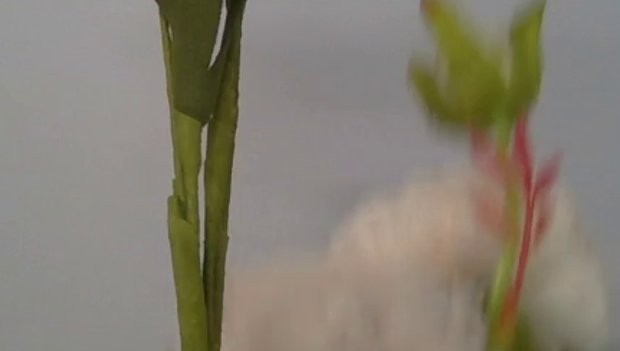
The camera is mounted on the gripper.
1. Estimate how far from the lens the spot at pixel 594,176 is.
It's about 34.4 cm away.
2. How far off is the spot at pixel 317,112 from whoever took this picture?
That's 34.3 cm.
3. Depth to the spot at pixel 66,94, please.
Approximately 34.7 cm.
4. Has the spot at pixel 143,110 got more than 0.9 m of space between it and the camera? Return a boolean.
False
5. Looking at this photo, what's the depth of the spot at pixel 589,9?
Its depth is about 32.5 cm.
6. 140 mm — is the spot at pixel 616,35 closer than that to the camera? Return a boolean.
False
